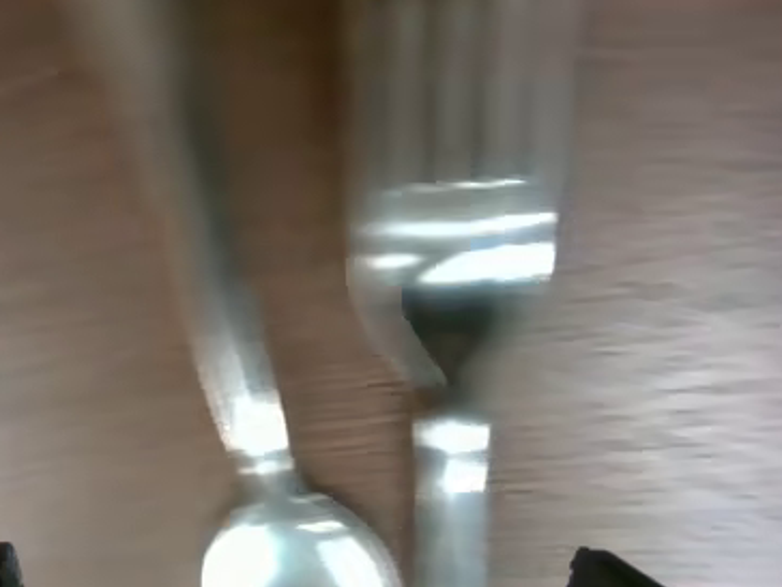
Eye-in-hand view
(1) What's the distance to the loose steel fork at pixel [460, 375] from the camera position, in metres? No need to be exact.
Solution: approx. 0.13 m
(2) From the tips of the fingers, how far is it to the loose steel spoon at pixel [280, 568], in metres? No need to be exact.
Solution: approx. 0.07 m
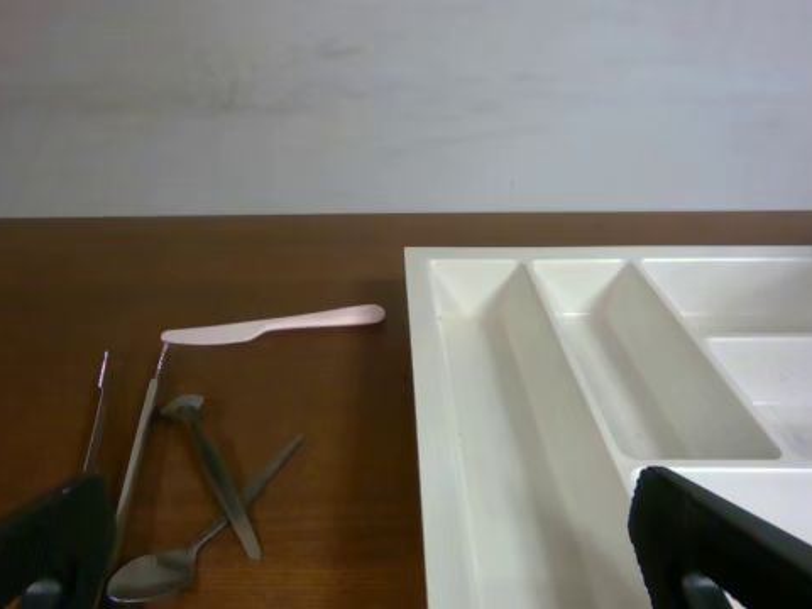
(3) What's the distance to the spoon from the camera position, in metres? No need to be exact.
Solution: approx. 0.26 m
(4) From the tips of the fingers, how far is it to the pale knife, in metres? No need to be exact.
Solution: approx. 0.35 m
